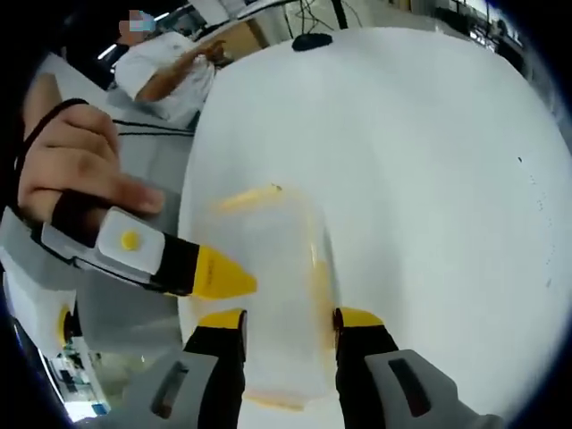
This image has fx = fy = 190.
Q: In this picture, how far from the camera is the surface at <287, 174>? I need it in inches.
A: roughly 9.0 inches
Q: In this picture, how far from the camera is the surface at <214, 104>? I need it in inches.
A: roughly 13.6 inches
Q: In this picture, how far from the camera is the surface at <307, 360>? I need it in inches.
A: roughly 6.4 inches
Q: In this picture, how far from the camera is the surface at <276, 345>? I need it in inches.
A: roughly 7.0 inches
Q: In this picture, how far from the camera is the surface at <165, 299>? I need it in inches.
A: roughly 9.9 inches
Q: In this picture, how far from the camera is the surface at <144, 315>? I need it in inches.
A: roughly 8.1 inches
Q: What distance separates the surface at <189, 211> from the camera? I need it in inches.
A: roughly 10.7 inches
